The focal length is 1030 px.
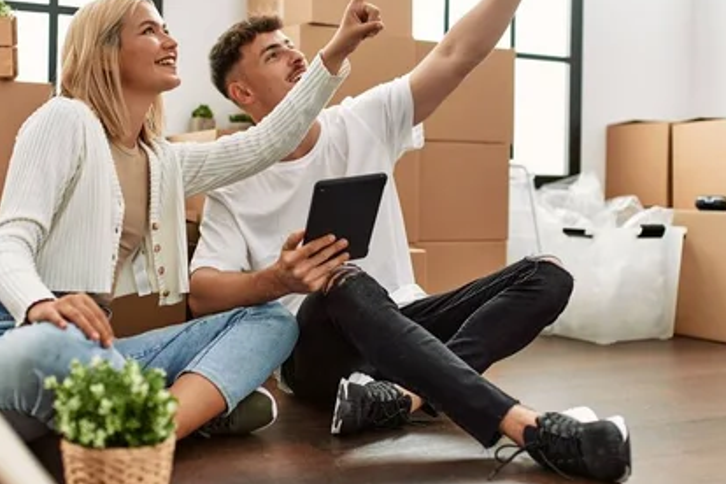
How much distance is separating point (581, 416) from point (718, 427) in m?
0.54

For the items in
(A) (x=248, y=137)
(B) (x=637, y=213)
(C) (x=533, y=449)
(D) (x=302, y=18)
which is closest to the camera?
(C) (x=533, y=449)

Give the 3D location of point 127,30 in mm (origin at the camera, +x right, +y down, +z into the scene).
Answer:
(-452, -405, 1952)

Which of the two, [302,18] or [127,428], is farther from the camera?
[302,18]

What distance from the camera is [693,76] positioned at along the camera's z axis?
4.63m

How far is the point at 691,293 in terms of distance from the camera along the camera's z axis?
11.9 feet

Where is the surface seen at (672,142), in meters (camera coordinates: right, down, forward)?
(1.23, -0.40, 4.14)

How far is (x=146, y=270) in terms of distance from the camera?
1.95 meters

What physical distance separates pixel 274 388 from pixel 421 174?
113cm

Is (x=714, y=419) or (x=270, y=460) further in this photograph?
(x=714, y=419)

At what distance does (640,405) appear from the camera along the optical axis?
2.43 meters

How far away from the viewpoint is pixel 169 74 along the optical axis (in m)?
1.96

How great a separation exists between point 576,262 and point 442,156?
2.03 ft

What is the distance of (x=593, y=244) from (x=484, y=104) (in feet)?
2.03

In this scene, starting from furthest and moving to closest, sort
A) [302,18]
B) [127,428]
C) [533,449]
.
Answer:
[302,18]
[533,449]
[127,428]

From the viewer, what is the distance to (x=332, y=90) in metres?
2.08

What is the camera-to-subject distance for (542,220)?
3877mm

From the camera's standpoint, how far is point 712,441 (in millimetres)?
2078

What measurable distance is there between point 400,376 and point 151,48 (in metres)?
0.78

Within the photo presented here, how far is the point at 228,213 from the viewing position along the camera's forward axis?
229cm

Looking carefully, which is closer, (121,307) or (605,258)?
(121,307)

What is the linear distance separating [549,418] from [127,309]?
1287mm

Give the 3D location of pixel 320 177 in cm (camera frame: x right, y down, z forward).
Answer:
(-10, -14, 231)
